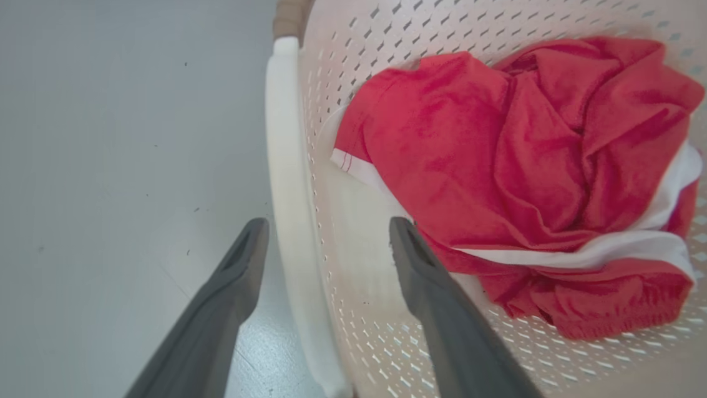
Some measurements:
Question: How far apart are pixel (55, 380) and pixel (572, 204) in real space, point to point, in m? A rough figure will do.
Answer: Approx. 0.39 m.

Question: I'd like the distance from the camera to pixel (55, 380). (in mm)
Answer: Approx. 212 mm.

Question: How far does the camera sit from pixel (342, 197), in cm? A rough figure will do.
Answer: Approx. 24 cm.

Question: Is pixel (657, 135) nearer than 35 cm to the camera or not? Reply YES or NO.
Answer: YES.

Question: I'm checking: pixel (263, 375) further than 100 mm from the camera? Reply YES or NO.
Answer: YES.

